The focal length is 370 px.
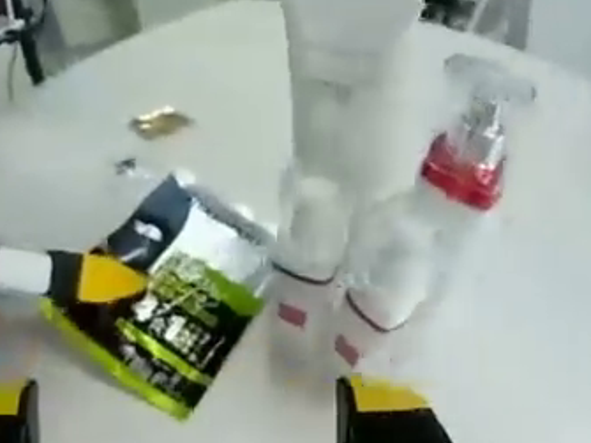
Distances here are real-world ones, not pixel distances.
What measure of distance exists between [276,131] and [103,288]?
0.276m

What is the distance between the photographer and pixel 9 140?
0.395 meters

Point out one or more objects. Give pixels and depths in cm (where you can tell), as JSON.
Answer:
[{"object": "red-collared clear bottle", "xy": [431, 217]}, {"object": "green-and-black sachet", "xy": [166, 297], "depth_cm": 22.7}, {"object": "white tube", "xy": [330, 129], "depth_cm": 16.8}]

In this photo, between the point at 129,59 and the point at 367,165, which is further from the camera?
the point at 129,59

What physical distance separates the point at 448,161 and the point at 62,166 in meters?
0.379

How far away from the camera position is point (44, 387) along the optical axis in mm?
177

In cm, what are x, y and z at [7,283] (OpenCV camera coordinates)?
(-13.2, 3.1, 13.5)

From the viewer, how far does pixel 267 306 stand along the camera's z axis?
24.3cm

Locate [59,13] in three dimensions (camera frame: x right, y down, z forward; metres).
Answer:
(-2.097, -2.046, 2.626)

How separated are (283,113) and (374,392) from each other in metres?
0.384

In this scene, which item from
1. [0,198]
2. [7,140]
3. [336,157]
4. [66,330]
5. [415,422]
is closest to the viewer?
[415,422]

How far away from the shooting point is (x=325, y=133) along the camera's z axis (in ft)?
0.558

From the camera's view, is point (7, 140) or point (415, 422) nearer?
point (415, 422)

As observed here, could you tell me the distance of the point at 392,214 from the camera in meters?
0.134

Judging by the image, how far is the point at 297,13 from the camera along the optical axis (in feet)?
0.467

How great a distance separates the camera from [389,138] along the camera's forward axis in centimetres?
16.3

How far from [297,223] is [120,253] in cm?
13.9

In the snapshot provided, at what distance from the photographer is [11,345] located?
19.2 cm
